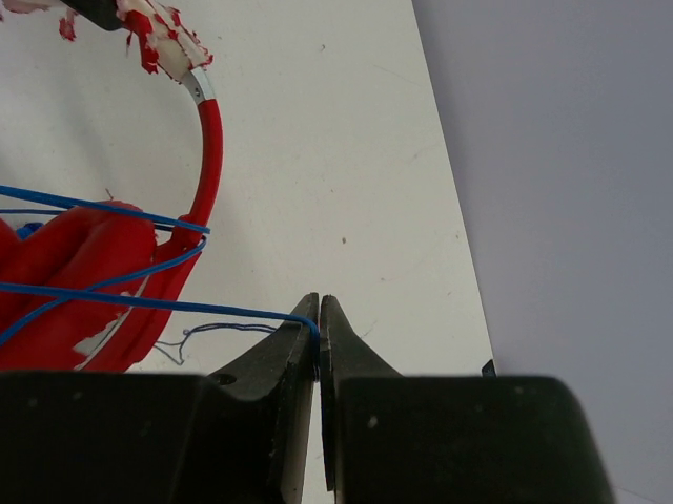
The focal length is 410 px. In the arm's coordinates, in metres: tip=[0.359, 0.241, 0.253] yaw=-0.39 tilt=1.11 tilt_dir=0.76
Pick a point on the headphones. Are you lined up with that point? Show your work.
Headphones: pixel (99, 247)
Where the gripper would land, going straight down: (144, 292)
Offset right in the image ≈ -0.061 m
Offset up in the image ≈ 0.020 m
Image right, in the arm's axes = (cos(yaw), sin(yaw)) = (cos(-0.39), sin(-0.39)) = (0.925, -0.380)
Image up, in the arm's axes = (-sin(yaw), cos(yaw)) = (0.380, 0.925)
Move = offset right × image right + offset up × image up = -0.061 × (0.925, -0.380) + 0.020 × (0.380, 0.925) = (-0.049, 0.042) m
Target = tip + move = (0.359, 0.241) + (-0.049, 0.042) = (0.310, 0.283) m
Length of the move = √((-0.049)² + 0.042²) = 0.065 m
Lined up (within 0.02 m)? 0.065 ≥ 0.02, so no
